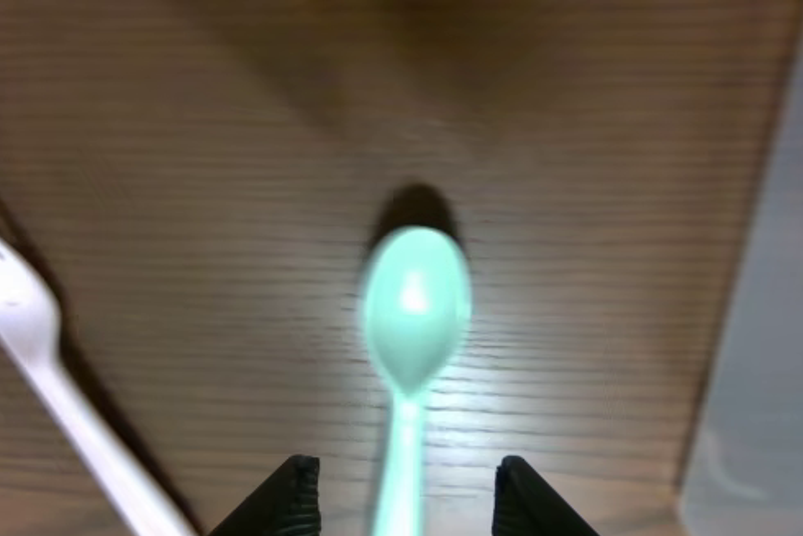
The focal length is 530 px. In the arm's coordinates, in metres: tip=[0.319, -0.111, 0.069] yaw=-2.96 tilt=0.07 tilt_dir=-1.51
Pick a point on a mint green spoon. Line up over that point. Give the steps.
Mint green spoon: pixel (417, 284)
Spot straight below the gripper: (389, 318)
Offset right in the picture: about 0.008 m
Offset up in the picture: about 0.011 m
Picture right, in the arm's axes = (cos(yaw), sin(yaw)) = (cos(-2.96), sin(-2.96)) = (-0.984, -0.181)
Picture up, in the arm's axes = (-sin(yaw), cos(yaw)) = (0.181, -0.984)
Move = offset right * picture right + offset up * picture up = 0.008 * (-0.984, -0.181) + 0.011 * (0.181, -0.984) = (-0.006, -0.012) m
New position = tip + move = (0.319, -0.111) + (-0.006, -0.012) = (0.313, -0.123) m
Distance to move = sqrt((-0.006)^2 + (-0.012)^2) = 0.013 m
Lined up to begin with (within 0.02 m)? 0.013 < 0.02, so yes
